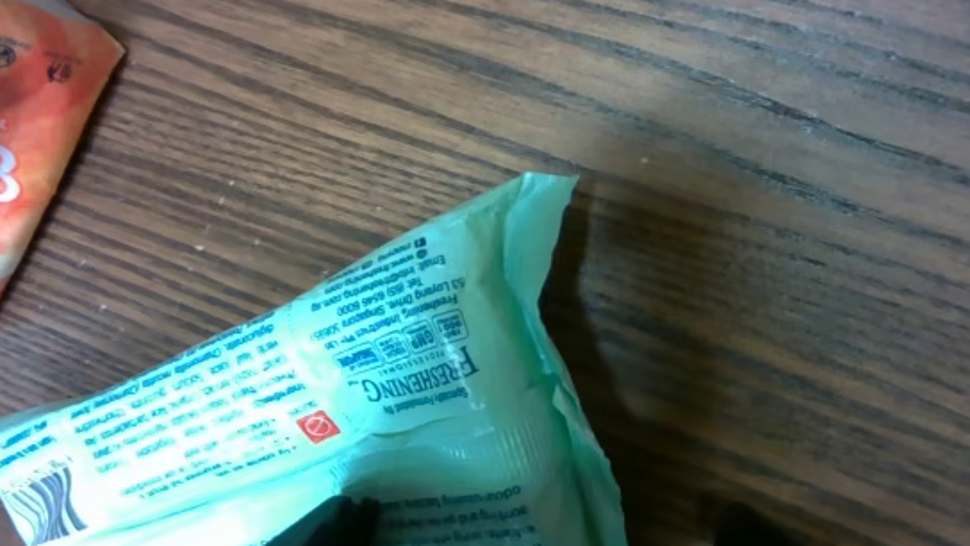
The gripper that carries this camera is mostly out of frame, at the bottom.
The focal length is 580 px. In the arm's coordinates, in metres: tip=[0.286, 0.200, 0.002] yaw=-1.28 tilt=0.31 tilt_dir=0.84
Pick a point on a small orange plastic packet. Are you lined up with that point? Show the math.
Small orange plastic packet: pixel (49, 52)
Spot straight below the gripper: (544, 529)
Gap right in the image ≈ -0.088 m
Gap up in the image ≈ 0.078 m
Image right, in the arm's axes = (cos(yaw), sin(yaw)) = (cos(-1.28), sin(-1.28)) = (0.287, -0.958)
Image up, in the arm's axes = (-sin(yaw), cos(yaw)) = (0.958, 0.287)
Move = gap right × image right + gap up × image up = -0.088 × (0.287, -0.958) + 0.078 × (0.958, 0.287) = (0.049, 0.107) m
Target = tip + move = (0.286, 0.200) + (0.049, 0.107) = (0.335, 0.307) m
Distance to move = √(0.049² + 0.107²) = 0.118 m
Lined up (within 0.02 m)? 0.118 ≥ 0.02, so no
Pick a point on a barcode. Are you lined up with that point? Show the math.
Barcode: pixel (38, 504)
Spot straight below the gripper: (544, 529)
Gap right in the image ≈ -0.088 m
Gap up in the image ≈ 0.000 m
Image right, in the arm's axes = (cos(yaw), sin(yaw)) = (cos(-1.28), sin(-1.28)) = (0.287, -0.958)
Image up, in the arm's axes = (-sin(yaw), cos(yaw)) = (0.958, 0.287)
Move = gap right × image right + gap up × image up = -0.088 × (0.287, -0.958) + 0.000 × (0.958, 0.287) = (-0.025, 0.084) m
Target = tip + move = (0.286, 0.200) + (-0.025, 0.084) = (0.261, 0.284) m
Distance to move = √((-0.025)² + 0.084²) = 0.088 m
Lined up (within 0.02 m)? 0.088 ≥ 0.02, so no
